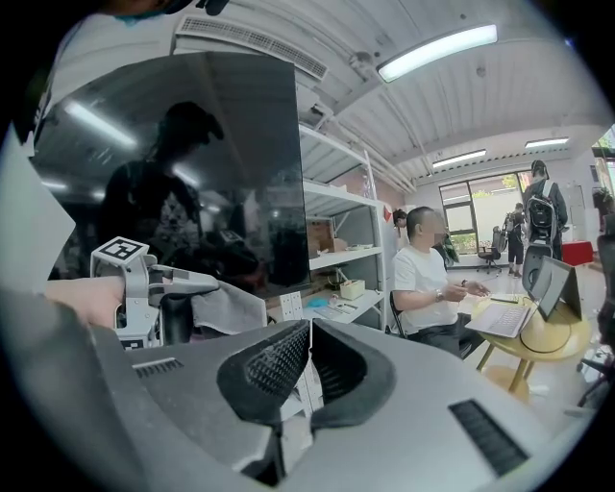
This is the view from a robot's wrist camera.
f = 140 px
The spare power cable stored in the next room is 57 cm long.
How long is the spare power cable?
57 cm
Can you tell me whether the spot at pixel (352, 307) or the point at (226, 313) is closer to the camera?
the point at (226, 313)
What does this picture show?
A wide-angle view past a dark gripper into a bright workspace, with a large glossy black screen, white shelves, a man seated at a small round table and people standing near a window.
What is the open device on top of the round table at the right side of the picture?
A laptop
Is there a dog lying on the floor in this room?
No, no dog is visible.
